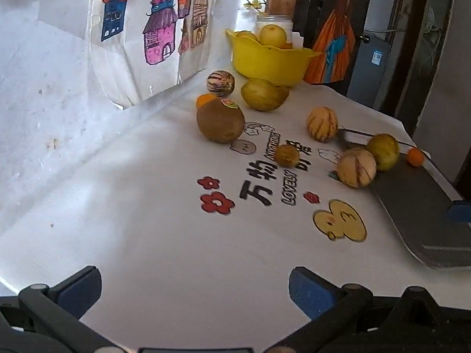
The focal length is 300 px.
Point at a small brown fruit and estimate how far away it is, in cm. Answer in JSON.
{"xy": [287, 156], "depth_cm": 31.8}
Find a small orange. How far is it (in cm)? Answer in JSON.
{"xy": [415, 158], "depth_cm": 38.9}
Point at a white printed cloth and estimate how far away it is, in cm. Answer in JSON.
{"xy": [177, 240], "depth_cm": 22.0}
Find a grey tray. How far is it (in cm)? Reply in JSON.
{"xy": [431, 212], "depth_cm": 30.0}
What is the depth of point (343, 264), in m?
0.219
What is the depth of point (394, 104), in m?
2.025
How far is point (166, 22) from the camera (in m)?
0.332
